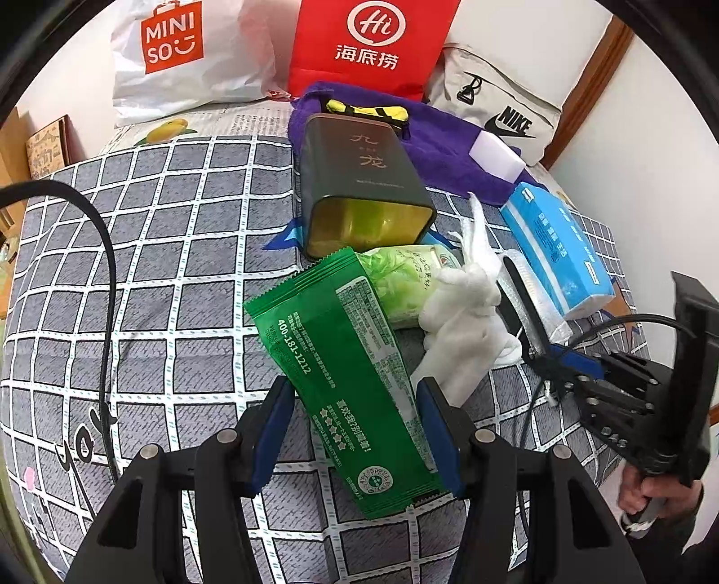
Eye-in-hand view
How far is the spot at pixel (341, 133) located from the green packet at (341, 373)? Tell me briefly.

That's roughly 17.3 centimeters.

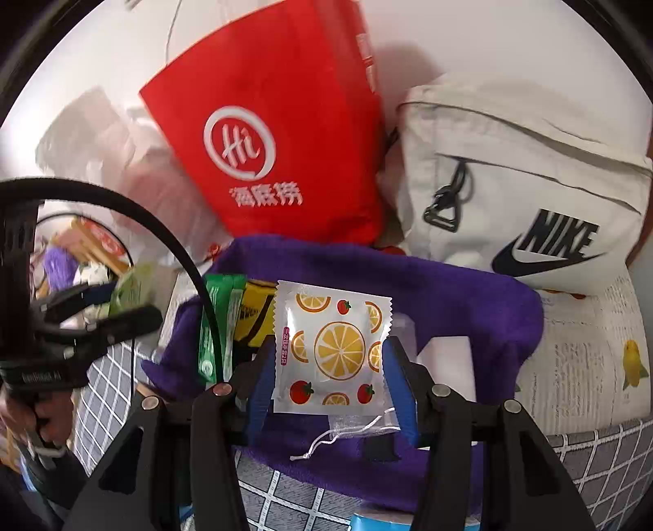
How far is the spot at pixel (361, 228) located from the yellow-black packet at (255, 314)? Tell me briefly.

That's roughly 14.3 centimeters.

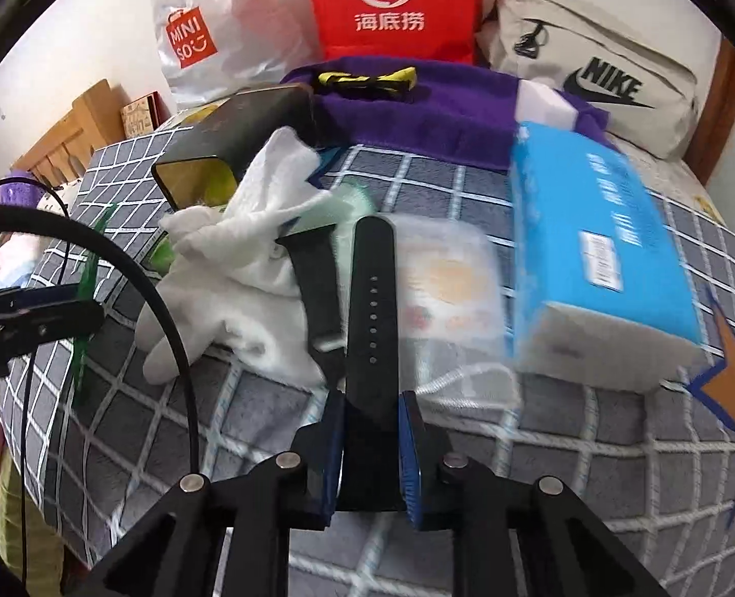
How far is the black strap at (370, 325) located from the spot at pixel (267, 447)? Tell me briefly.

That's roughly 7.1 centimeters.

